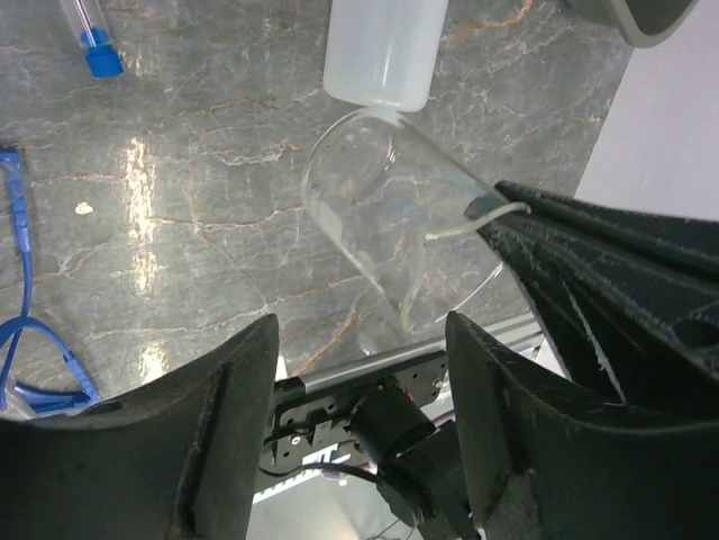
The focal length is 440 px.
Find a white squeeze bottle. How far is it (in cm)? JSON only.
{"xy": [383, 42], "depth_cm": 21.7}
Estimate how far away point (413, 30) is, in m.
0.218
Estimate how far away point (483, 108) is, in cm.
34.3
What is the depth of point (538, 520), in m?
0.075
